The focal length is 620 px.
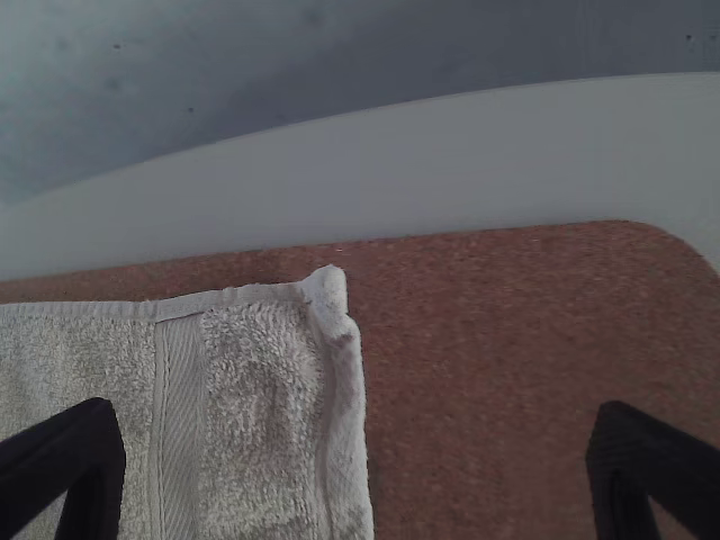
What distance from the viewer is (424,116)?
0.852 feet

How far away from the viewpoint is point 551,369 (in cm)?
19.7

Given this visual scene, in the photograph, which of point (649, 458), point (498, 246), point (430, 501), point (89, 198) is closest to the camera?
point (649, 458)

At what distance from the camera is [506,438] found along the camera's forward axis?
0.19m

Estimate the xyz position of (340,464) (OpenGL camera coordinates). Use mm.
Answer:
(-9, -57, -189)

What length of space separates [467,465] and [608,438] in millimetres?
106

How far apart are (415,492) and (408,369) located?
4.3cm

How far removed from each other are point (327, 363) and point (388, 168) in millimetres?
95

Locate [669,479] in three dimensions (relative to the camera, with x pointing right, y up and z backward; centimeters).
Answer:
(4.0, -2.6, -7.0)

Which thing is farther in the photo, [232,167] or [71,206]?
[71,206]

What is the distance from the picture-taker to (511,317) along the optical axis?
209 mm

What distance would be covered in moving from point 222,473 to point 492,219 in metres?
0.14

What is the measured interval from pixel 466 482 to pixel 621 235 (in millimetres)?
102

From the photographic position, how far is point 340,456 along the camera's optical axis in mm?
189

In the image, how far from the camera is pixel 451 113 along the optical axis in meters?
0.26

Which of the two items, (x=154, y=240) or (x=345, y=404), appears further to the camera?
(x=154, y=240)

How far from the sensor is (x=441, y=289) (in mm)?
221

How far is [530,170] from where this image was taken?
9.12 inches

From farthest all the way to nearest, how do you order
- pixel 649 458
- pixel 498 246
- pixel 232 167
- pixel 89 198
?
pixel 89 198, pixel 232 167, pixel 498 246, pixel 649 458

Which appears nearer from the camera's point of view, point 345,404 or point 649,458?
point 649,458

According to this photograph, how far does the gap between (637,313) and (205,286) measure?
0.17 m

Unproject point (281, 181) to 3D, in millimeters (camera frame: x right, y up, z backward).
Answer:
(-39, 46, -275)

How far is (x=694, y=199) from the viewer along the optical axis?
20.2 centimetres
